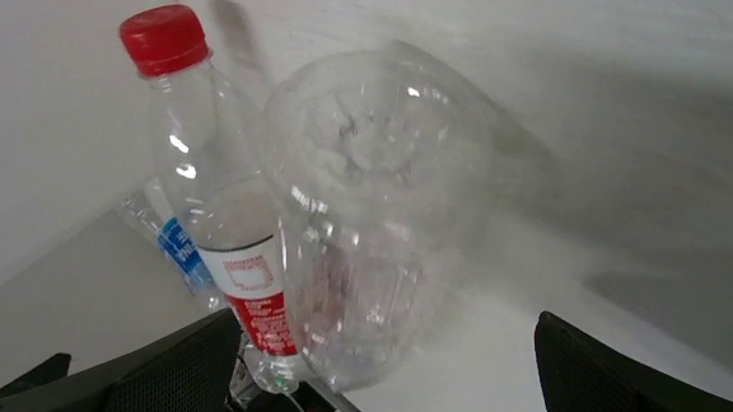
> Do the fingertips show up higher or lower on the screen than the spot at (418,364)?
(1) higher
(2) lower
1
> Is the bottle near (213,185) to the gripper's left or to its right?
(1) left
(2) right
1
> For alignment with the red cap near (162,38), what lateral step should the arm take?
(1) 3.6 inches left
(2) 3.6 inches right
1
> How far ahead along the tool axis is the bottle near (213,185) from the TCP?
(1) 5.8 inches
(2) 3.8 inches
2
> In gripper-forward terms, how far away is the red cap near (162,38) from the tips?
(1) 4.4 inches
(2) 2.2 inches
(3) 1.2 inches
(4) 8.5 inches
1
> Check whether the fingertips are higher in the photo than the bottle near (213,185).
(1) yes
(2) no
2
